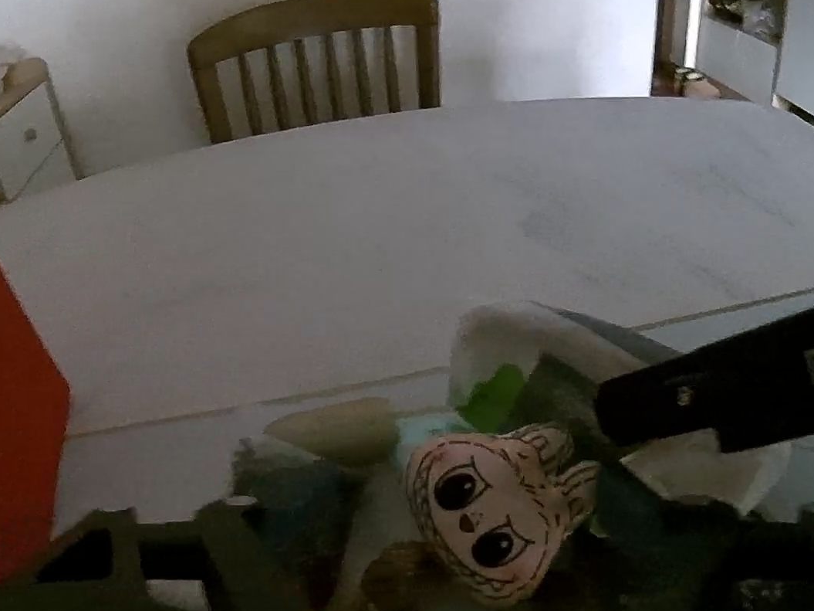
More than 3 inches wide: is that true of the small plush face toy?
no
